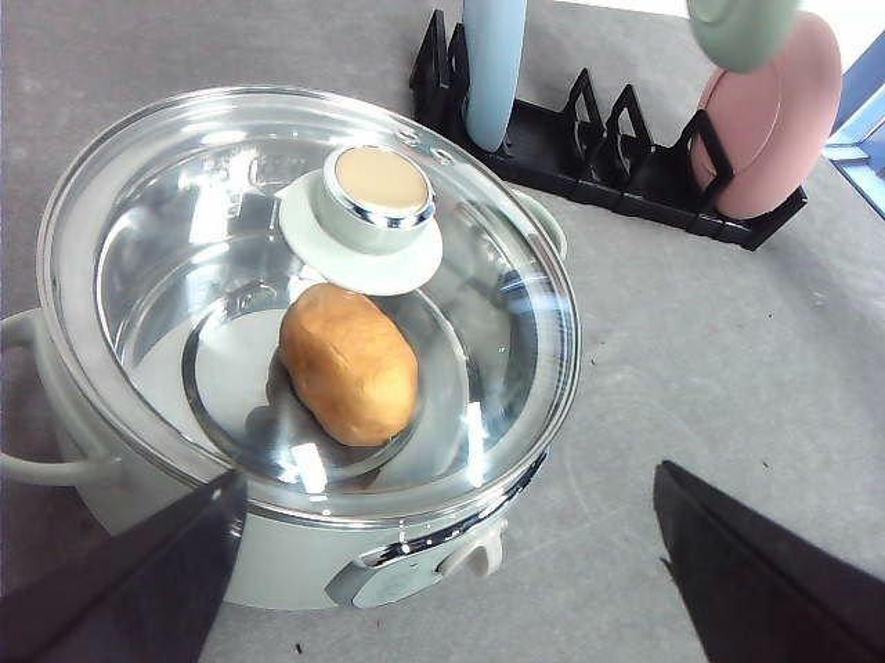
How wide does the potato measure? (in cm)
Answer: ~8.6 centimeters
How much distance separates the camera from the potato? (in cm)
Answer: ~31.2 centimeters
